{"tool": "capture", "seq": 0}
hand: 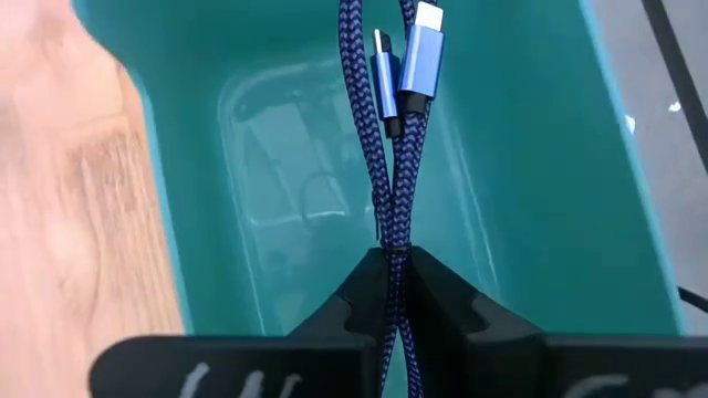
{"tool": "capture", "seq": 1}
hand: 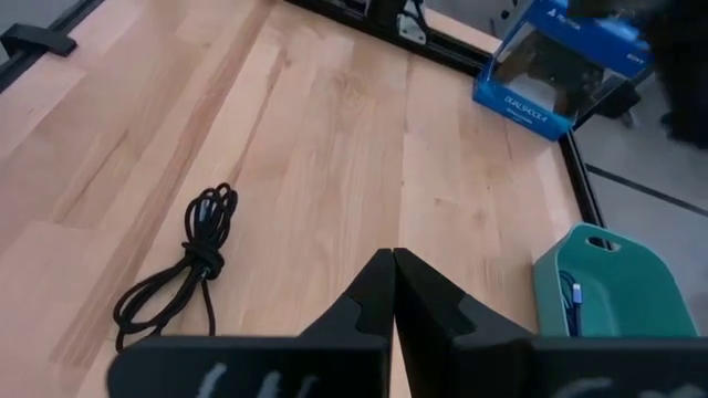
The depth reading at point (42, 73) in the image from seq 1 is 36 cm.
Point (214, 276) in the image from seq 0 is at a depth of 13 cm.
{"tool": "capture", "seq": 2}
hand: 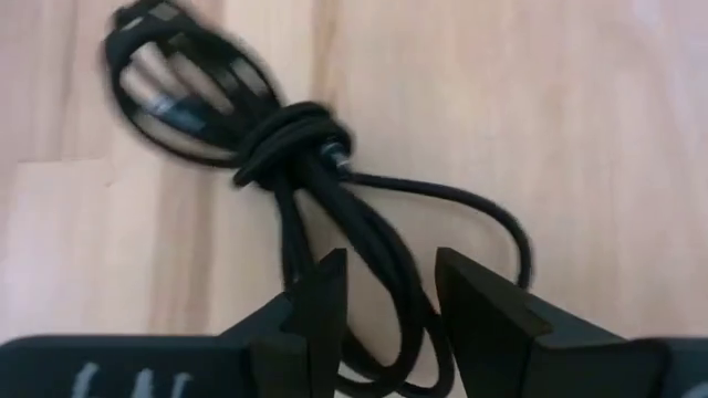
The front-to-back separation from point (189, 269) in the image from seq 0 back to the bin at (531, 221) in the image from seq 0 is 3 cm.
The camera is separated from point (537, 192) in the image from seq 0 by 14 cm.
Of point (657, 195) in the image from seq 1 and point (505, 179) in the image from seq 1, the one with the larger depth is point (657, 195) in the image from seq 1.
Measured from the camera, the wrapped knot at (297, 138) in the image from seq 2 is 11 cm away.
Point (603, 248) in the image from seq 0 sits 12 cm from the camera.
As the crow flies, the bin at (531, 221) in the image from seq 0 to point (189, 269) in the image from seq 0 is 13 cm.
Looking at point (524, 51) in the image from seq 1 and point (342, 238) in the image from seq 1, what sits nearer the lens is point (342, 238) in the image from seq 1.
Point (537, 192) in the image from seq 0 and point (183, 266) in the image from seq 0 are 13 cm apart.
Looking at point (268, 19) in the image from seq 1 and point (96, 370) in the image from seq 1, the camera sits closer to point (96, 370) in the image from seq 1.
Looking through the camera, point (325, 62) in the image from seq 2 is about 14 cm away.
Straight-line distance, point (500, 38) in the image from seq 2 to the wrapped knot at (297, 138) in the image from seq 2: 9 cm.
